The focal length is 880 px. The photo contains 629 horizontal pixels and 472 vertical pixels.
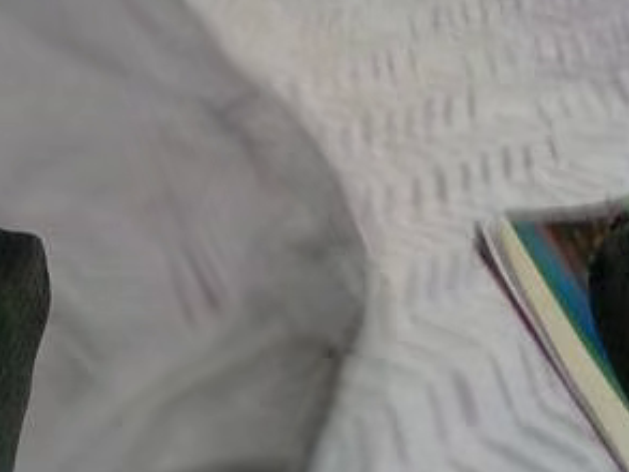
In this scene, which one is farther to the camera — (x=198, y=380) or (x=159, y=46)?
(x=159, y=46)

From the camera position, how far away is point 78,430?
1.092ft

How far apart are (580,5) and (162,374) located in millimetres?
503

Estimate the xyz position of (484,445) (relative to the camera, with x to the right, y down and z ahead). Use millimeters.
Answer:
(76, 94, 404)

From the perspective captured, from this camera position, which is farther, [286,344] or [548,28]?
[548,28]

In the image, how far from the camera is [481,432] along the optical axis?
0.41 meters

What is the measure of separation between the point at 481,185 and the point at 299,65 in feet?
0.62

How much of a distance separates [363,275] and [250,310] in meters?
0.09

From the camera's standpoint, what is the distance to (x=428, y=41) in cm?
66.6

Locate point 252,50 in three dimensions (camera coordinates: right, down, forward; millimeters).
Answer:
(-49, -146, 669)

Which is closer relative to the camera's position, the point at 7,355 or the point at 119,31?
the point at 7,355

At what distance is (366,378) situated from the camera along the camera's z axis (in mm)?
432

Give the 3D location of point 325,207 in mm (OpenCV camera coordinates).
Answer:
(5, -16, 471)

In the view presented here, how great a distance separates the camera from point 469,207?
524 mm

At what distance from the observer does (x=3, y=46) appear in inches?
24.28

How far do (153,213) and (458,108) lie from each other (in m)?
0.23

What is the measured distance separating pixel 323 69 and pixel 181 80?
0.394ft

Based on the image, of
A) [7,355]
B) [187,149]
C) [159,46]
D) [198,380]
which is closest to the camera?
[7,355]

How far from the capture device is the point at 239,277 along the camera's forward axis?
0.42m

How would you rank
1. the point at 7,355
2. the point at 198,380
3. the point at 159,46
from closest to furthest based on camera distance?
1. the point at 7,355
2. the point at 198,380
3. the point at 159,46

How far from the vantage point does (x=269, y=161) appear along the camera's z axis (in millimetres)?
499

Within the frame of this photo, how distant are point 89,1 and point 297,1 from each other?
0.17 meters

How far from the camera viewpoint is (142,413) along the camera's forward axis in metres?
0.34
